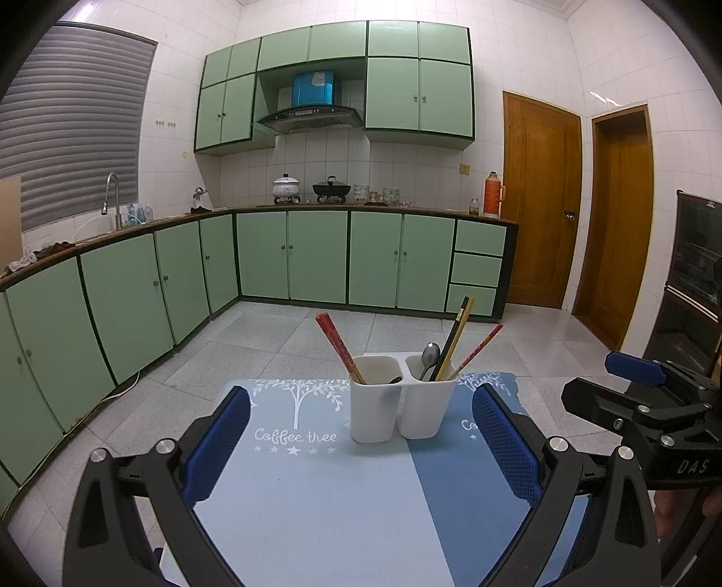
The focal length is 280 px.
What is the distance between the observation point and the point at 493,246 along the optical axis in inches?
68.87

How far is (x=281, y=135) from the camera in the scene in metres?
2.15

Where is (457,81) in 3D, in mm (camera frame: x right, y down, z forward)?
(695, -1624, 1399)

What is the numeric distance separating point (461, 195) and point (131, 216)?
2625 mm

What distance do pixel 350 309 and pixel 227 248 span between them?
1.08 m

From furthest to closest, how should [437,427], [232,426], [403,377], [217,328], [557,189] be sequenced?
[557,189] > [217,328] > [437,427] > [403,377] > [232,426]

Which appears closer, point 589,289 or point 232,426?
point 232,426

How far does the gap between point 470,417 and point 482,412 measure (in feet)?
1.29

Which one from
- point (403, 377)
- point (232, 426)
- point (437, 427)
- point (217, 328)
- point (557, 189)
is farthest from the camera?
point (557, 189)

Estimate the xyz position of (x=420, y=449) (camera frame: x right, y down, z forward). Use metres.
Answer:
(0.092, 0.219, 0.381)

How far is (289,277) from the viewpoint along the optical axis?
209.4 cm

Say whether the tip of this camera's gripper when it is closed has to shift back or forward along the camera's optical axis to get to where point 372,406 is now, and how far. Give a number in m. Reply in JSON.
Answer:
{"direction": "forward", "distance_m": 0.226}

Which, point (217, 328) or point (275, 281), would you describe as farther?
point (275, 281)

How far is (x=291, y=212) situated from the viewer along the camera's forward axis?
189.1cm

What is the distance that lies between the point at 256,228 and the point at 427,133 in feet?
4.78

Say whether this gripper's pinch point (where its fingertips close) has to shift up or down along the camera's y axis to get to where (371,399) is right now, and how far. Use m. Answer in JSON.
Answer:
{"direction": "down", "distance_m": 0.086}

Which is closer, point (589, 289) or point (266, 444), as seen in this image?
point (266, 444)

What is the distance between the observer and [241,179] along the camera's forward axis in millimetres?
2357

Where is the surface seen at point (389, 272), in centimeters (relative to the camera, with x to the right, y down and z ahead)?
(19.9, -24.9, 195.0)

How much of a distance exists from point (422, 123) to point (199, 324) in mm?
2137

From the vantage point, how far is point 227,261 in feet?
6.48

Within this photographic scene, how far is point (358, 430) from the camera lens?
38.3 cm

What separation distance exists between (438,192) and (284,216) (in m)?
1.29

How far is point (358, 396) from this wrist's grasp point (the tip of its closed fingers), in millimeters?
236

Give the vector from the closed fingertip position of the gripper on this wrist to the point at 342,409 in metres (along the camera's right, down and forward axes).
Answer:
(-0.032, 0.143, 0.327)

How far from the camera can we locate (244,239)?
2023mm

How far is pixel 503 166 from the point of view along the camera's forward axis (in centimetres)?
196.9
